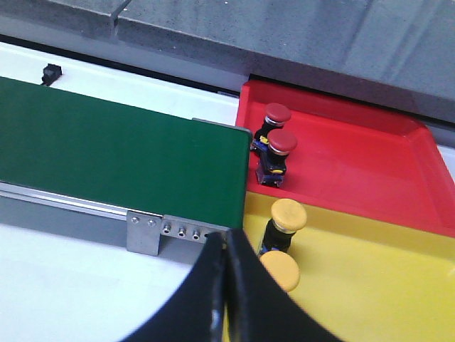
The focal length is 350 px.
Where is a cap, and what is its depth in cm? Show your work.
Location: (283, 268)
Edge pixels: (270, 251), (296, 285)
Size in the image = sqrt((296 - 270)^2 + (285 - 251)^2) = 43 px
Actual size: about 3.6 cm
Distance = focal length * actual size / size in the image = 350 * 3.6 / 43 = 29.3 cm
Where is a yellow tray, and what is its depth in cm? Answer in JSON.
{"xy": [378, 279], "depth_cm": 40.5}
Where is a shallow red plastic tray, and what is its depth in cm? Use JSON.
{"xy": [365, 160], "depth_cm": 55.5}
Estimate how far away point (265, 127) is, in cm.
48.2
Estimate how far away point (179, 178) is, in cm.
36.5
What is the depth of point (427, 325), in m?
0.374
